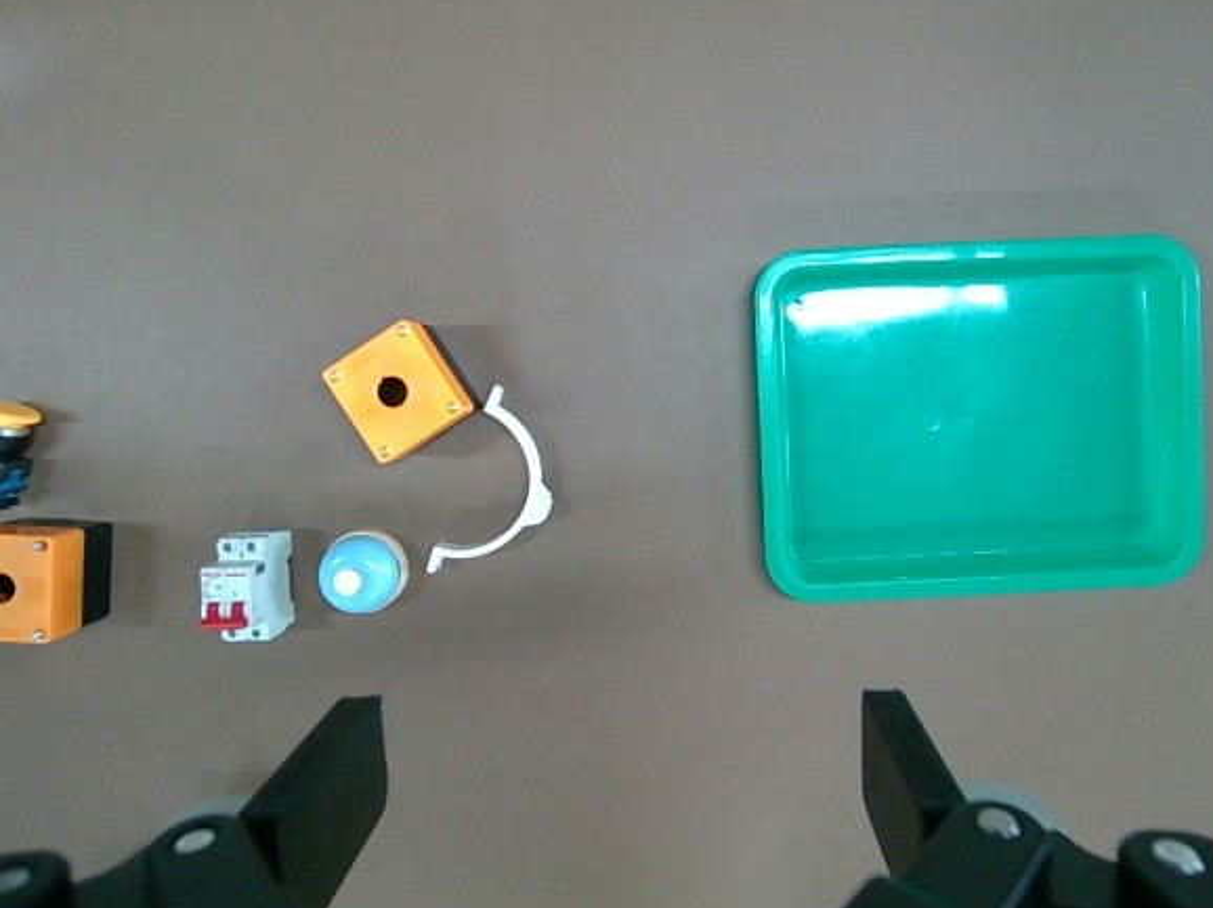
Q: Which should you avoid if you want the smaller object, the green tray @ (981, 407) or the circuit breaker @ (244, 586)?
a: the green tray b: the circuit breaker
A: a: the green tray
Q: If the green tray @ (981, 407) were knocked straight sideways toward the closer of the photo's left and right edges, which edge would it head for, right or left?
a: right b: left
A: a: right
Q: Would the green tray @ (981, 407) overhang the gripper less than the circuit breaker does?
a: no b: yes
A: a: no
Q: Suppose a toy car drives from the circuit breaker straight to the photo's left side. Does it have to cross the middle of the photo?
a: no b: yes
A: a: no
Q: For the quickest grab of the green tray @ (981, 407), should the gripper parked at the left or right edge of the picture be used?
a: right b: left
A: a: right
